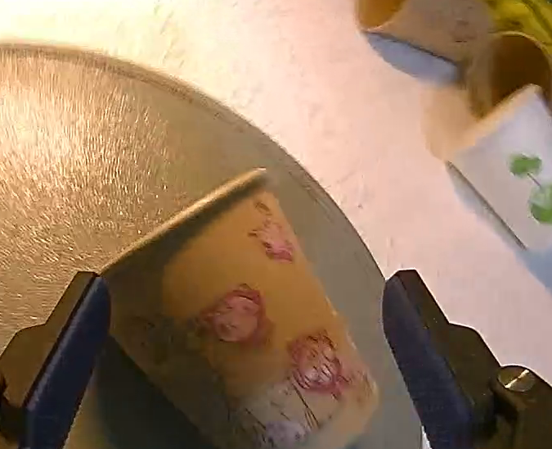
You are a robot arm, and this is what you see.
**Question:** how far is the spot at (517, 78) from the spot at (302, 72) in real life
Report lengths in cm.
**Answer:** About 16.8 centimeters, straight-line.

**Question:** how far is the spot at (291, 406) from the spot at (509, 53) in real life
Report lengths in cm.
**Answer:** About 29.7 centimeters, straight-line.

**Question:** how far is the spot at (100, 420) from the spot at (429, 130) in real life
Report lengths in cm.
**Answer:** About 24.9 centimeters, straight-line.

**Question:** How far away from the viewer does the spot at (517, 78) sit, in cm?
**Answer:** I'd say 32.4 centimeters.

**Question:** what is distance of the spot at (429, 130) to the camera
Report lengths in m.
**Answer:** Depth: 0.305 meters.

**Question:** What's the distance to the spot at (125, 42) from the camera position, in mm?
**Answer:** Its depth is about 233 millimeters.

